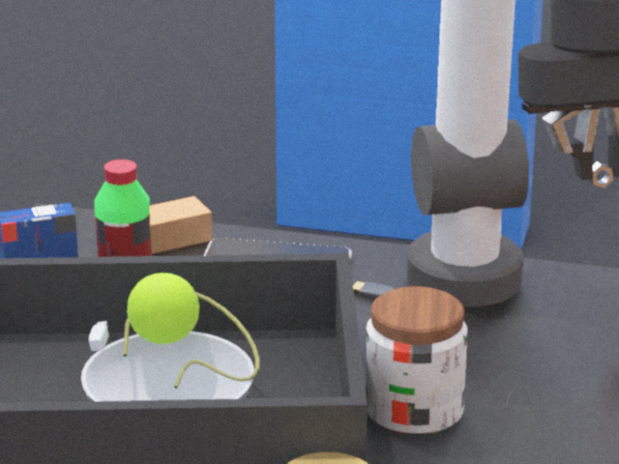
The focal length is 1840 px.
Can you tell me which is farther away, the nut at [606, 178] or the bottle at [122, 214]?
the bottle
How far from the camera would you say the point at [146, 371] is (centimetres)?
160 centimeters
Can you tell how far the plug at [99, 336] is from the camera (centimetres)?
158 centimeters
Estimate the distance that separates the nut at [606, 178] and the plug at [99, 336]. (in centimetres)
47 centimeters
